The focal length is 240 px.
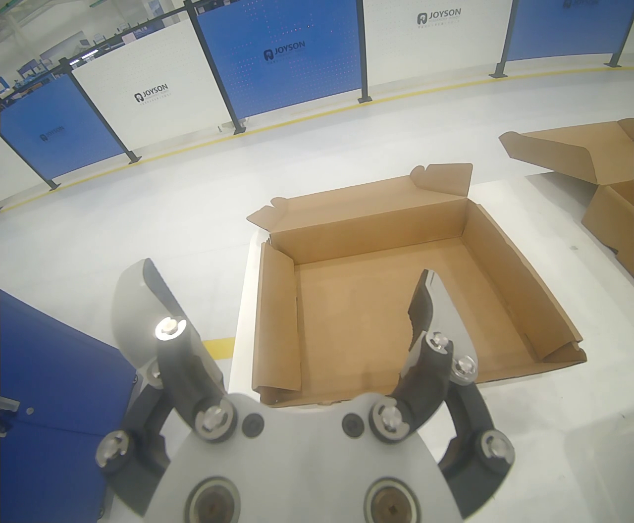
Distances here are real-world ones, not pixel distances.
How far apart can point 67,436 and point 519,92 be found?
149.90 inches

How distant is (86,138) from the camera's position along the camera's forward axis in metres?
2.54

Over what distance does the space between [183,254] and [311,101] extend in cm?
212.6

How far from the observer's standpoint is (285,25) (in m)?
1.95

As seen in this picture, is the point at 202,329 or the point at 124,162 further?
the point at 124,162

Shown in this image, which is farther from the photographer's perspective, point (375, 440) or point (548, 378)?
point (548, 378)

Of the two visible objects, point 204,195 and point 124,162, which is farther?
point 124,162

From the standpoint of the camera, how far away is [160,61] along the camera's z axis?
208.3 cm

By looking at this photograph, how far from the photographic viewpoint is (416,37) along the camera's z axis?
207.0 centimetres

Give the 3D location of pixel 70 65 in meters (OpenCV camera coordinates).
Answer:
(-2.239, -1.865, 1.966)

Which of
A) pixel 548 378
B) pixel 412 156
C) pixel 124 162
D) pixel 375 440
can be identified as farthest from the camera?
pixel 124 162

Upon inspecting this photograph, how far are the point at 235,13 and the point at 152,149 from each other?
177.7 centimetres

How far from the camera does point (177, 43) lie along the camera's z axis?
1992mm

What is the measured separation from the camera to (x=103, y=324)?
138.5 cm

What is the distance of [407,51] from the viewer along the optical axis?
7.092 ft

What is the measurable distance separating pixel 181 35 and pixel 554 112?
3.24 metres

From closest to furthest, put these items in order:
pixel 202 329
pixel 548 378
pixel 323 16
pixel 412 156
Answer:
pixel 548 378 < pixel 202 329 < pixel 412 156 < pixel 323 16

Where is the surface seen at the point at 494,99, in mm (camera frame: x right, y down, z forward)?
(1699, -1465, 2003)

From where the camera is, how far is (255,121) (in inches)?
108.08

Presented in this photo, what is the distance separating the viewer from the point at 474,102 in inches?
80.33

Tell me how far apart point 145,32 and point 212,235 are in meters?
2.01

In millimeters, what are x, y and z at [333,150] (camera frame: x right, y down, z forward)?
(228, -960, 2027)

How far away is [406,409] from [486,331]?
299 mm
